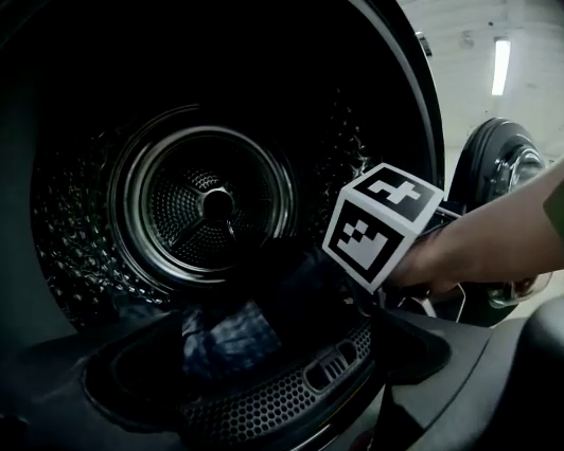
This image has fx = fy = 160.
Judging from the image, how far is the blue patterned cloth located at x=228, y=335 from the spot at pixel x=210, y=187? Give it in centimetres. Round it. 40 cm
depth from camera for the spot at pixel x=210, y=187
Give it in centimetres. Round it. 45 cm
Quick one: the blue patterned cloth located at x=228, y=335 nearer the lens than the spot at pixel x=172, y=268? yes
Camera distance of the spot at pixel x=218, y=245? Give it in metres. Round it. 0.48 m
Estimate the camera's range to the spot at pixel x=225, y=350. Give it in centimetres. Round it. 18 cm
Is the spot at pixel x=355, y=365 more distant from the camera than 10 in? no
